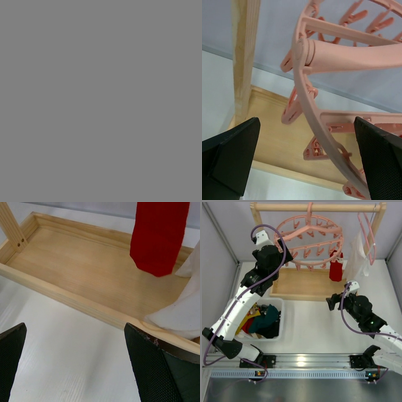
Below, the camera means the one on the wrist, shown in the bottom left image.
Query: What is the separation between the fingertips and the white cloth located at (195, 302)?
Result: 14.8 centimetres
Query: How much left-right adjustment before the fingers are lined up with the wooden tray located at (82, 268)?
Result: 1.7 centimetres to the right
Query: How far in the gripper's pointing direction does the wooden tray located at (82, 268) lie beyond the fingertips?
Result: 28.7 centimetres
